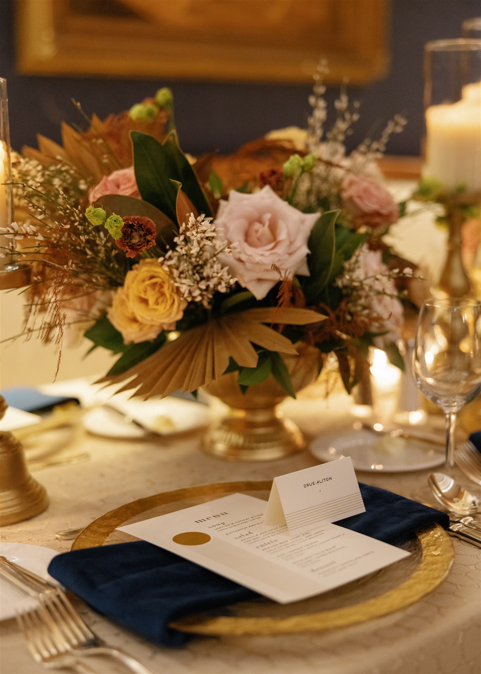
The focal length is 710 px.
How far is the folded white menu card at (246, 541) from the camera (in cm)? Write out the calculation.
Edges: (119, 529), (408, 554)
Physical size ≈ 26.4 cm
Size in pixels = √((408 - 119)² + (554 - 529)²) = 290 px
Distance from the camera = focal length · physical size / size in pixels = 710 · 26.4 / 290 = 64.6 cm
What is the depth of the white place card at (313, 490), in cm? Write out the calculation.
Edges: (263, 518), (360, 490)
Physical size ≈ 10.0 cm
Size in pixels = √((360 - 263)² + (518 - 490)²) = 101 px
Distance from the camera = focal length · physical size / size in pixels = 710 · 10.0 / 101 = 70.3 cm
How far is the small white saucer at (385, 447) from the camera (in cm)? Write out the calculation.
Edges: (315, 439), (440, 465)
Physical size ≈ 17.8 cm
Size in pixels = √((440 - 315)² + (465 - 439)²) = 128 px
Distance from the camera = focal length · physical size / size in pixels = 710 · 17.8 / 128 = 98.7 cm
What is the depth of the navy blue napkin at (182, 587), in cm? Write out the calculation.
Edges: (85, 602), (448, 516)
Physical size ≈ 31.2 cm
Size in pixels = √((448 - 85)² + (602 - 516)²) = 373 px
Distance from the camera = focal length · physical size / size in pixels = 710 · 31.2 / 373 = 59.4 cm
